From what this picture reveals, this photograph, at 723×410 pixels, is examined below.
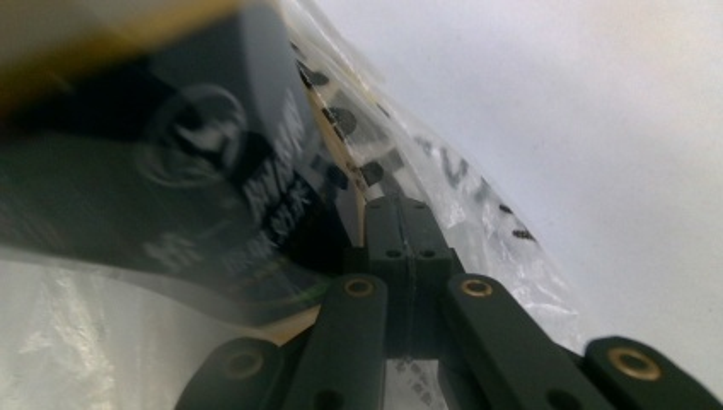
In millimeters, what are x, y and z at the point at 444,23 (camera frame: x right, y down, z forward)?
(40, -87, 178)

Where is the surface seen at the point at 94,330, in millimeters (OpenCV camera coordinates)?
(-93, 44, 129)

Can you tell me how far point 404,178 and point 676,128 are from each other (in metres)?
0.10

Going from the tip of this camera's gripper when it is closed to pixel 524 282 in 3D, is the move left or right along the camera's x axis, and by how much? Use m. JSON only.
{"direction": "right", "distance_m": 0.035}

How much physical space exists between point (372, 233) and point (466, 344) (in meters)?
0.03

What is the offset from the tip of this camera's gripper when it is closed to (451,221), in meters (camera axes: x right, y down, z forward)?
(0.019, -0.001, 0.003)

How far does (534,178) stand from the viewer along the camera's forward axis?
13.6 centimetres

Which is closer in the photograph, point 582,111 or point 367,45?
point 582,111

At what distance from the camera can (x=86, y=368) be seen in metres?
0.12

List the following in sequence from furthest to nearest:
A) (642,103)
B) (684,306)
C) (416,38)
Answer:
(416,38)
(642,103)
(684,306)

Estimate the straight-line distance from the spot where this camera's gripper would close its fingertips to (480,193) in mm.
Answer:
33

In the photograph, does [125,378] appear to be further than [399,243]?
Yes

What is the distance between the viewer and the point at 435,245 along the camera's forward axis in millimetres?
82

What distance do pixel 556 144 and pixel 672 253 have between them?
0.168 feet

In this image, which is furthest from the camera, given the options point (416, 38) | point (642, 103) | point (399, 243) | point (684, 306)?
point (416, 38)

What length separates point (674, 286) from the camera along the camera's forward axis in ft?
0.37

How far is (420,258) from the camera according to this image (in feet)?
0.26

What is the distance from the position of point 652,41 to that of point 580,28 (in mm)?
28

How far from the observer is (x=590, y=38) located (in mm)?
158

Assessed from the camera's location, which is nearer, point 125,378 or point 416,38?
point 125,378

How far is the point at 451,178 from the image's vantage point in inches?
5.00

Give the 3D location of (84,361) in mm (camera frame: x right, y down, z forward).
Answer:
(-93, 52, 123)

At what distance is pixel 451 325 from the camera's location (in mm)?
68

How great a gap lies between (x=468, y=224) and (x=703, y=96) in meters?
0.11

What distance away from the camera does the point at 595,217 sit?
0.412 feet

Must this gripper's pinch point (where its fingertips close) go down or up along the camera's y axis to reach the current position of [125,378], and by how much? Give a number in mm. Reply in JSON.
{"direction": "down", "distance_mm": 48}
